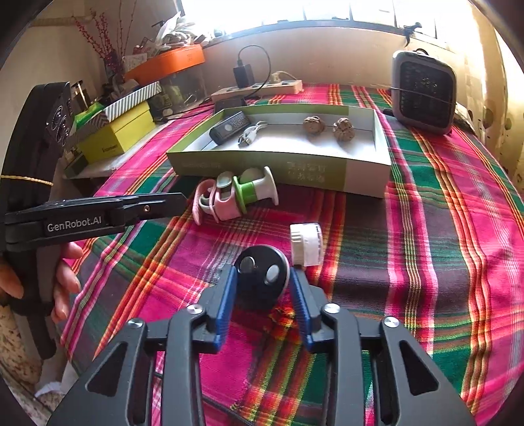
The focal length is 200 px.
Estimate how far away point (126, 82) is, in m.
0.462
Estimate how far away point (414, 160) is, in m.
0.183
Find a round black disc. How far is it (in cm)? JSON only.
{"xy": [262, 266], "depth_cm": 11.0}
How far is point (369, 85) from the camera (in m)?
0.446
